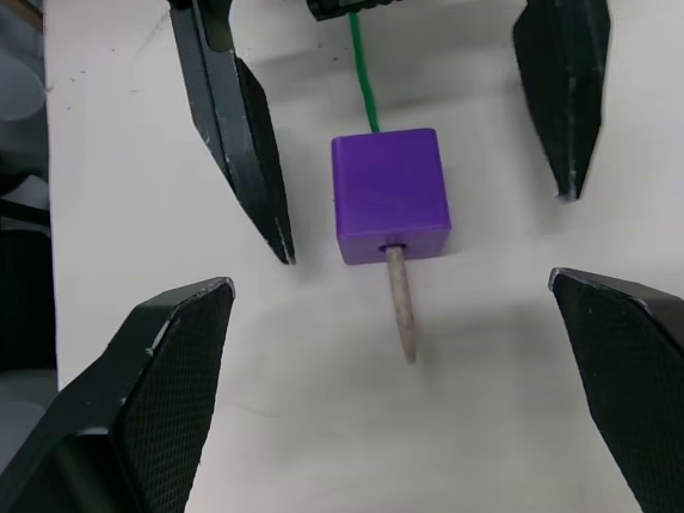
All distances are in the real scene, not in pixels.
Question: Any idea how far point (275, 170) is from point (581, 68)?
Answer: The distance is about 7.7 centimetres.

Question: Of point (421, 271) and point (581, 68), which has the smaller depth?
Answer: Point (581, 68), by the look of it.

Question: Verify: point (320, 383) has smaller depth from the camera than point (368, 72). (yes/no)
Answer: yes

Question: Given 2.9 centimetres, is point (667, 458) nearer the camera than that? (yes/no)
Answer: no

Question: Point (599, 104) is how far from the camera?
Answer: The depth is 10.7 centimetres.

